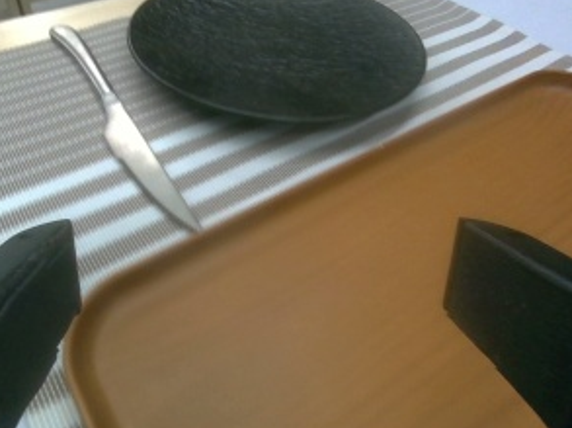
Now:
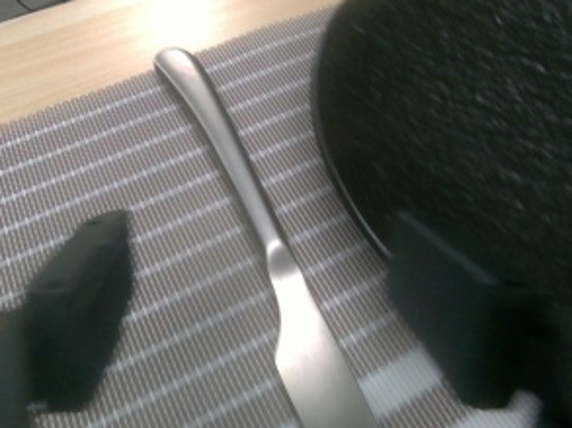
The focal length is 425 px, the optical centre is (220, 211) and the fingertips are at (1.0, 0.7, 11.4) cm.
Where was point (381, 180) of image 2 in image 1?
[162, 60]
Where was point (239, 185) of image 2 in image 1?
[92, 76]
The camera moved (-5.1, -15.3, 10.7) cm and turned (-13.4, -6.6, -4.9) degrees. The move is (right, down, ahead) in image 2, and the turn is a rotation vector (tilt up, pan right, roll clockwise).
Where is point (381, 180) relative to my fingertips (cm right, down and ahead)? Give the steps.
In image 1: (162, 60)
Lens distortion: small
With the camera's turn undone = (162, 60) rotated by (13.4, 6.6, 4.9) degrees = (227, -66)
Disparity in y = -66 - 180 = -246 px
Pixels from centre = -66 - 211 = -277 px
Depth = (focal length · move down - pixels from centre · move ahead) / disparity = (425 · (-15.3) - (-277) · 10.7) / (-246) = (-6502.5 - (-2963.9)) / (-246) = -3538.6 / (-246) = 14.4 cm
Right of the camera = (x - centre x) · depth / focal length = (381 - 220) · 14.4 / 425 = 5.5 cm
Down from the camera = (y - centre y) · depth / focal length = (180 - 211) · 14.4 / 425 = -1.1 cm
From the fingertips = (right, down, depth) - fingertips = (5.5, -1.1, 14.4) - (1.0, 0.7, 11.4) = (4.5, -1.8, 3.0) cm
Would closing now pinch that exact spot? no
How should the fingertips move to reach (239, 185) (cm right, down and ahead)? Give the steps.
In image 1: (92, 76)
Lens distortion: small
With the camera's turn undone = (92, 76) rotated by (13.4, 6.6, 4.9) degrees = (150, -49)
Disparity in y = -49 - 185 = -234 px
Pixels from centre = -49 - 211 = -260 px
Depth = (focal length · move down - pixels from centre · move ahead) / disparity = (425 · (-15.3) - (-260) · 10.7) / (-234) = (-6502.5 - (-2782)) / (-234) = -3720.5 / (-234) = 15.9 cm
Right of the camera = (x - centre x) · depth / focal length = (239 - 220) · 15.9 / 425 = 0.7 cm
Down from the camera = (y - centre y) · depth / focal length = (185 - 211) · 15.9 / 425 = -1.0 cm
From the fingertips = (right, down, depth) - fingertips = (0.7, -1.0, 15.9) - (1.0, 0.7, 11.4) = (-0.3, -1.7, 4.5) cm
Would closing now pinch that exact spot? no
